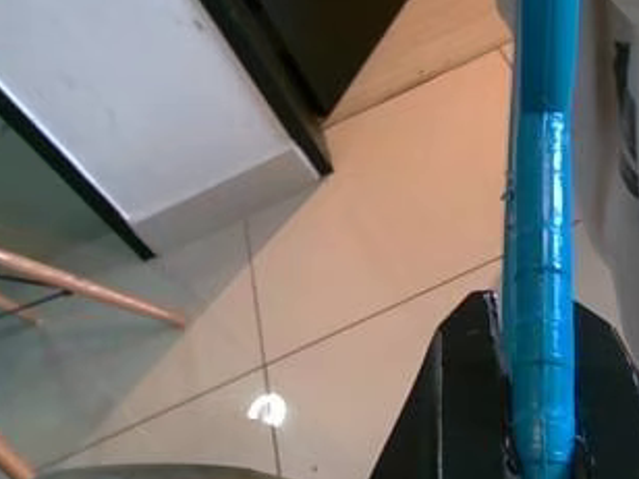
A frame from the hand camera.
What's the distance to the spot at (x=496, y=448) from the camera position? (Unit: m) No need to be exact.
Looks like 0.07 m.
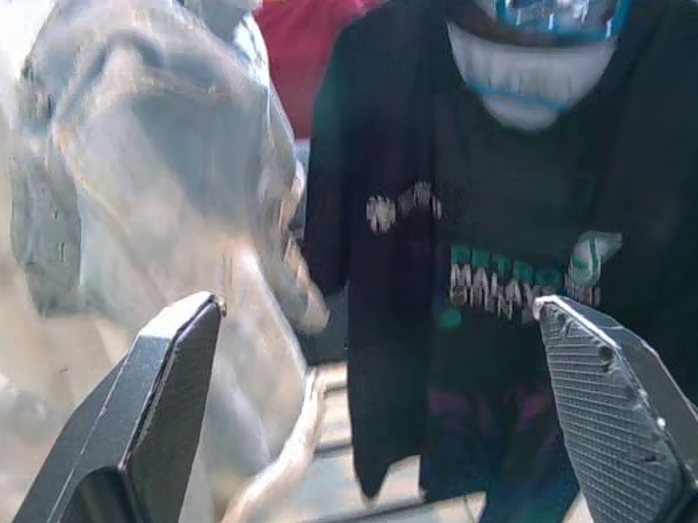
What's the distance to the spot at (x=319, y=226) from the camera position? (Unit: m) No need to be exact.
Looks like 0.55 m.
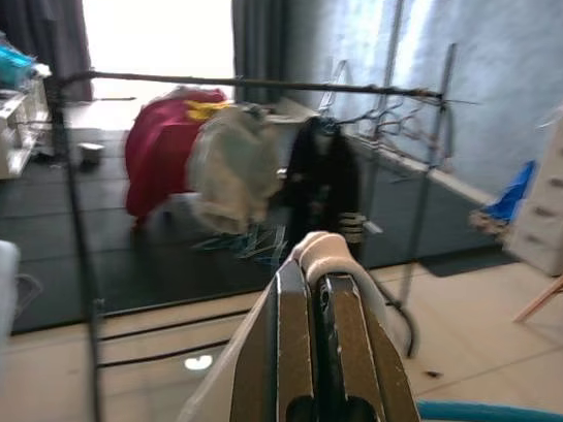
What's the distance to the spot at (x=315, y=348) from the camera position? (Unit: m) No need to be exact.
Looks like 0.08 m.
